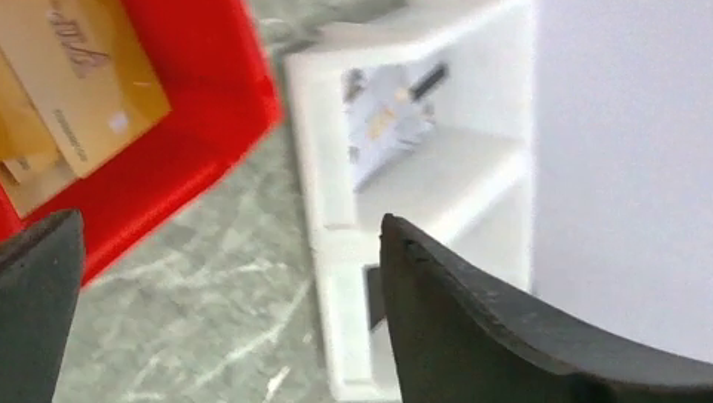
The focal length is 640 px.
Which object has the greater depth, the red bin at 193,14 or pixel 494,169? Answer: pixel 494,169
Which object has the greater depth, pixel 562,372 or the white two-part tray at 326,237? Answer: white two-part tray at 326,237
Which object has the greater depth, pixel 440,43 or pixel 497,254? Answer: pixel 497,254
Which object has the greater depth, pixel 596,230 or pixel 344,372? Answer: pixel 596,230
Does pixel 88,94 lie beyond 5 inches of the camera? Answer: yes
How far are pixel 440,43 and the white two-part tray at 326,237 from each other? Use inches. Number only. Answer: 5.0
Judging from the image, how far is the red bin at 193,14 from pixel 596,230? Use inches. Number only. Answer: 18.8
